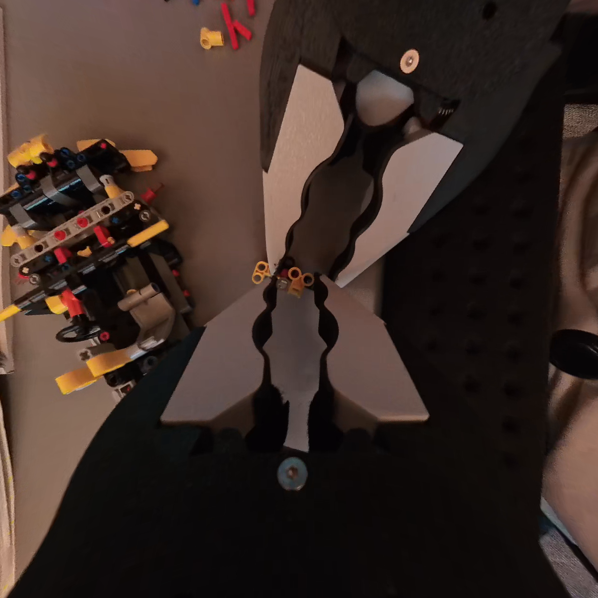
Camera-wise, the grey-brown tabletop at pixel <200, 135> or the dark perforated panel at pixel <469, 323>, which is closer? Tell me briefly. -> The dark perforated panel.
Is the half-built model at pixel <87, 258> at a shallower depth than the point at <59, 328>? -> yes
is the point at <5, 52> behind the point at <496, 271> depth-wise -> yes
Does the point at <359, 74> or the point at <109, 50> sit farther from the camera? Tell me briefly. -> That's the point at <109, 50>.
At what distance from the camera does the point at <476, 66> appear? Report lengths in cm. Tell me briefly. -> I'd say 8.3 centimeters.
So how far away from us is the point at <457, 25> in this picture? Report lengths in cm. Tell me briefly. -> I'd say 7.8 centimeters.
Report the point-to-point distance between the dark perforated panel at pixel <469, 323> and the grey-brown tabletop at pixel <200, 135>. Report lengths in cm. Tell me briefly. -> Close to 22.2 centimeters.
